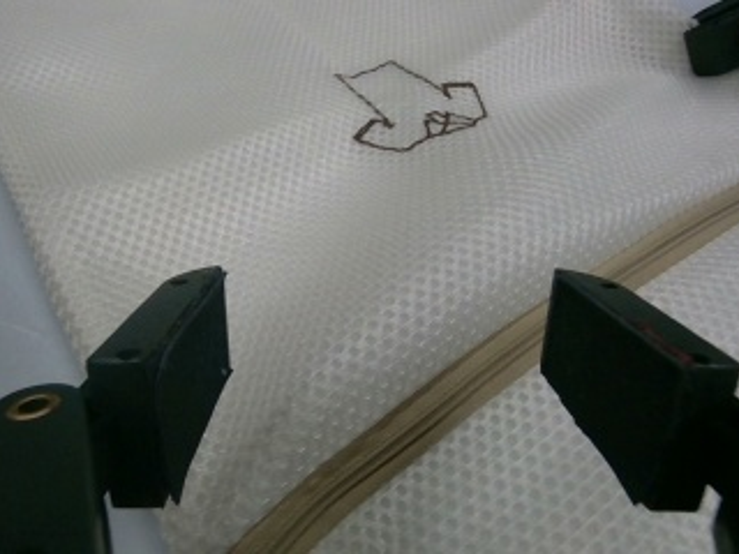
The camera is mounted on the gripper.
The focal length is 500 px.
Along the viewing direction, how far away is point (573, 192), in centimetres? From the viewpoint of this photo, point (573, 192) is 17.6 cm away.
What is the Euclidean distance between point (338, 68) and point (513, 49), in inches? The distance from point (338, 68) to point (513, 49) is 3.1 in.
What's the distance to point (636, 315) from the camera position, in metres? From the lens, point (636, 315) is about 0.081 m away.
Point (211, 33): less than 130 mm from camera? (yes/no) No.
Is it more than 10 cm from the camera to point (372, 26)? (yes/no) Yes.
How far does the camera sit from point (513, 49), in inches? Point (513, 49) appears at a camera distance of 9.0 in.
